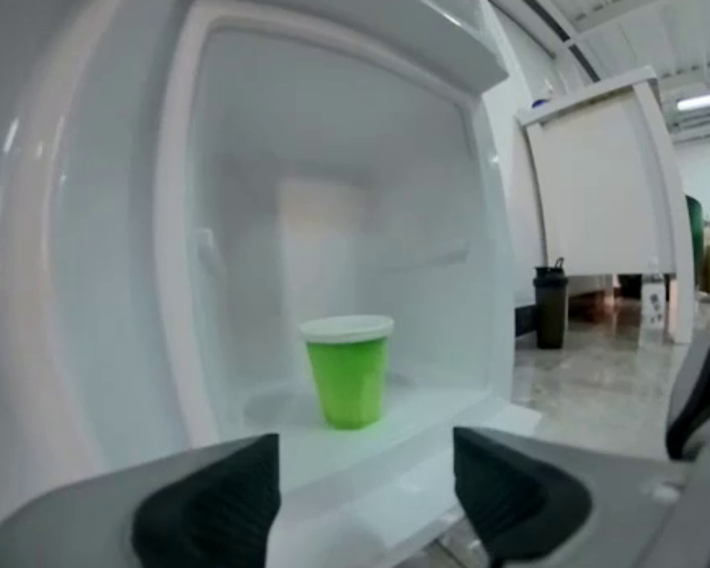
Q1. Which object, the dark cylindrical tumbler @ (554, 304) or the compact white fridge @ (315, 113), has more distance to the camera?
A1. The dark cylindrical tumbler.

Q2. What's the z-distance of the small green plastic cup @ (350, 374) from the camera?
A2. 15.4 cm.

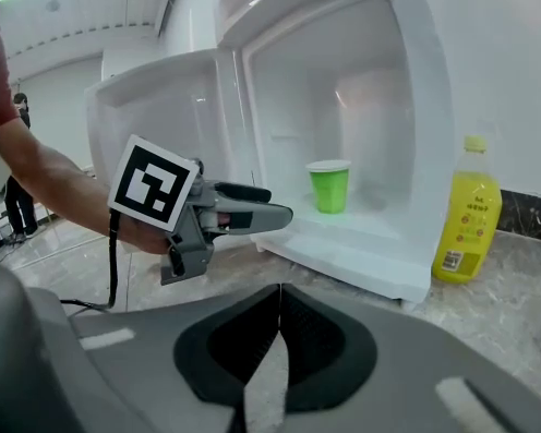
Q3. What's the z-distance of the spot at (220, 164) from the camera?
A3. 28.5 cm.

